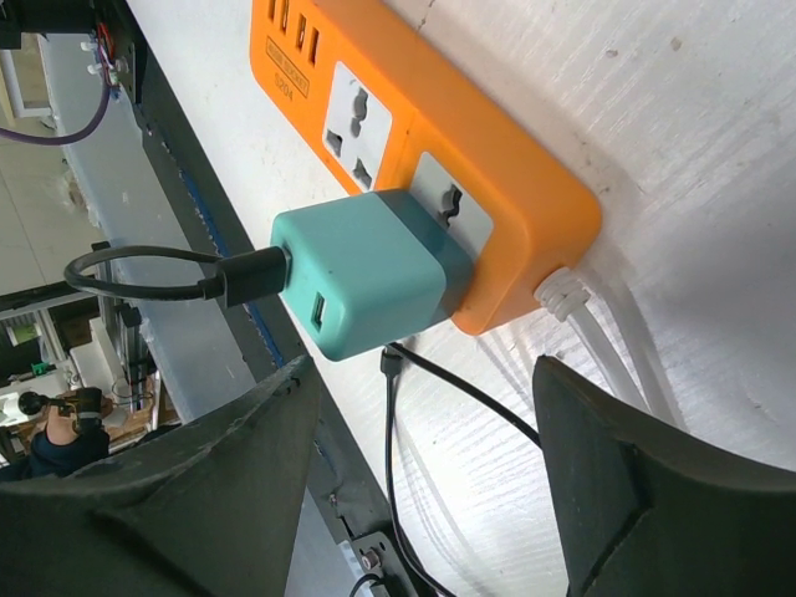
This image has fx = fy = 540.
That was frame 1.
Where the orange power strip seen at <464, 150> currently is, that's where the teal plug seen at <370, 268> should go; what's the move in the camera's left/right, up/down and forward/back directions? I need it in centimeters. right by 2.5, up by 3.3, forward by 0.8
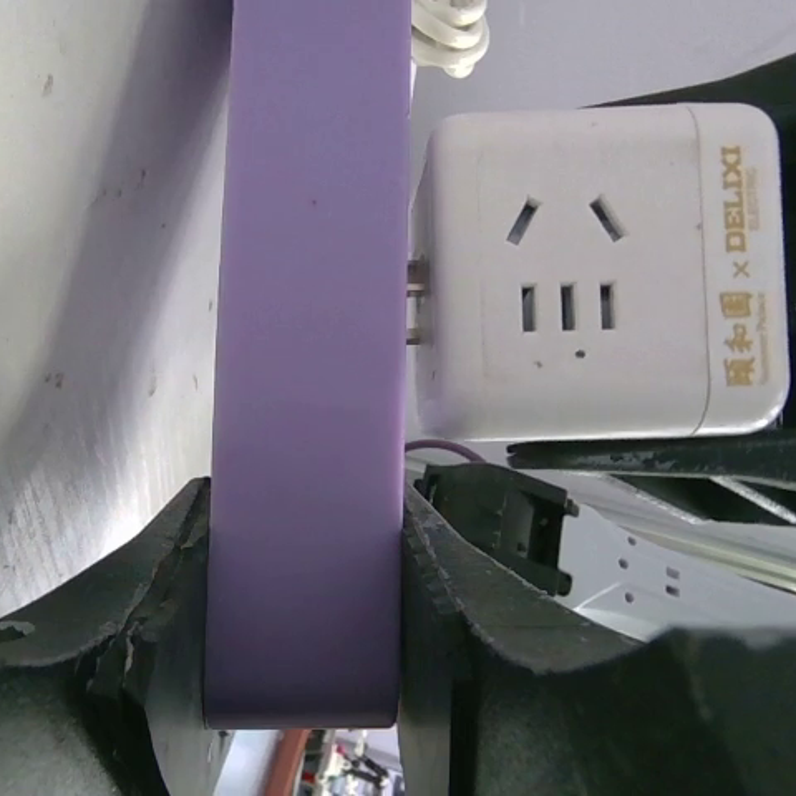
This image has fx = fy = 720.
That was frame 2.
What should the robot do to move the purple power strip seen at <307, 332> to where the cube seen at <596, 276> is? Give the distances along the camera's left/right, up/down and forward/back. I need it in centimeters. right by 5.5, up by 1.1, forward by 0.6
